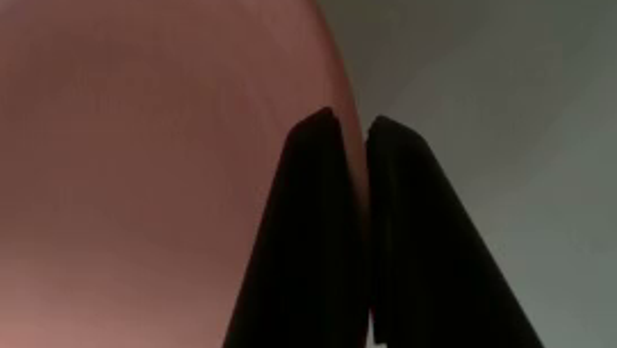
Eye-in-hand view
[INFO] distance from camera to the point at (196, 126) (m): 0.157
[INFO] depth reading for the point at (565, 319) (m): 0.180
[INFO] farther target (the point at (606, 55), the point at (201, 112)): point at (606, 55)
[INFO] the point at (476, 114) depth from viewpoint (m): 0.211
[INFO] the point at (533, 235) camera range (m): 0.191
